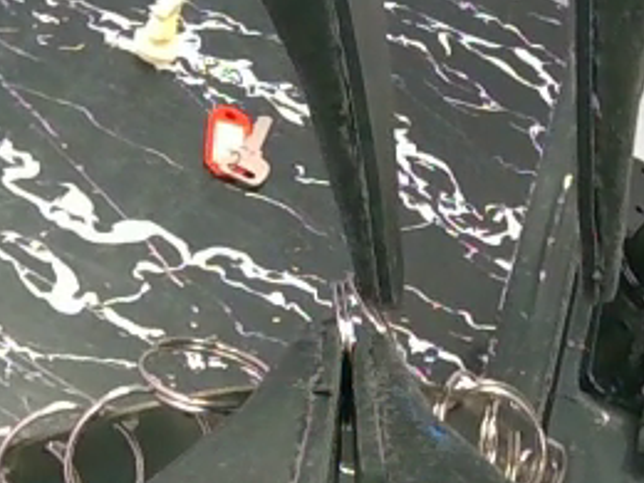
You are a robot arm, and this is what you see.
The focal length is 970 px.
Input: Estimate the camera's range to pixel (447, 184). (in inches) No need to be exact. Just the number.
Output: 21
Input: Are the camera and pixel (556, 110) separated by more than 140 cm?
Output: No.
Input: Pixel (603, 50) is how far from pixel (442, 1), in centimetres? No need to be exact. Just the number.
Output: 55
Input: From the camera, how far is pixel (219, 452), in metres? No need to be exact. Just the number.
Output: 0.09
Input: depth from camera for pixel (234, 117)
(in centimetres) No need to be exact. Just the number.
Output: 50
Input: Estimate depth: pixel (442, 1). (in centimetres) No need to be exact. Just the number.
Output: 66
